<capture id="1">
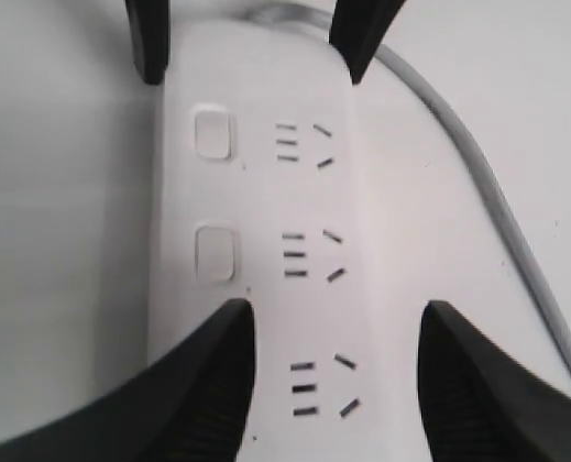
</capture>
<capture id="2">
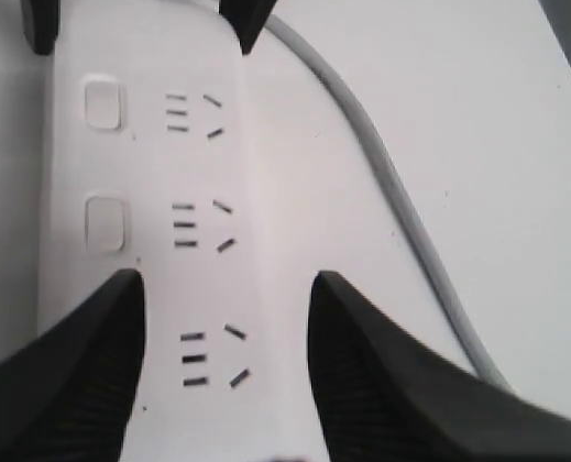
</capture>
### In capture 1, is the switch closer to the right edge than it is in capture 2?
yes

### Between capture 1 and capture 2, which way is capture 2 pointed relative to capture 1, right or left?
right

